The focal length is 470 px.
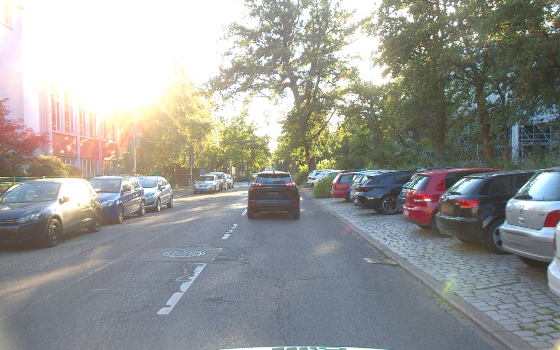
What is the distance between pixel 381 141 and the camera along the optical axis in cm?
3473

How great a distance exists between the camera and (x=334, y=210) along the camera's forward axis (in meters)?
19.9

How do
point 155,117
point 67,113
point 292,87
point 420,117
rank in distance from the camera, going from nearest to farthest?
1. point 420,117
2. point 67,113
3. point 155,117
4. point 292,87

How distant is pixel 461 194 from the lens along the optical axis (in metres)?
8.64

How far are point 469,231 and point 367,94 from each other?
87.1ft

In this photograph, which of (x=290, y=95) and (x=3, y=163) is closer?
(x=3, y=163)

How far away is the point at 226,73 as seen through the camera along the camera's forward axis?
44143 millimetres

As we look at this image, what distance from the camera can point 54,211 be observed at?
419 inches

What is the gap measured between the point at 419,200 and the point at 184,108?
3164 cm

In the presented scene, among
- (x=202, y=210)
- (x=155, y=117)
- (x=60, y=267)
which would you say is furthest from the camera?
(x=155, y=117)

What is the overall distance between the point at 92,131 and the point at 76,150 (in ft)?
15.0

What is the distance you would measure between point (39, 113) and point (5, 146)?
45.7 feet

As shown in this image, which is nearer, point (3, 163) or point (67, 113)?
point (3, 163)

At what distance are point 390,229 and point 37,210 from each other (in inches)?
333

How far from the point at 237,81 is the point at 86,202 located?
32.5m

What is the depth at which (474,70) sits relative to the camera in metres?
19.8

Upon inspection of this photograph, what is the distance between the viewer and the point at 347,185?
2393 cm

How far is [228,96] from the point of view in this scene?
142 ft

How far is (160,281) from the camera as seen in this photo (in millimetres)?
6419

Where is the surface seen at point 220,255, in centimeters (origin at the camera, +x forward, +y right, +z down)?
(850, -116, 143)

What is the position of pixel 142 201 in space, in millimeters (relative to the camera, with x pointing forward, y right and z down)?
(17757, -5351, 1040)

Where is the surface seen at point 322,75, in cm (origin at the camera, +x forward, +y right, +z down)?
(4400, 357, -864)

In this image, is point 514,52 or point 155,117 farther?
point 155,117
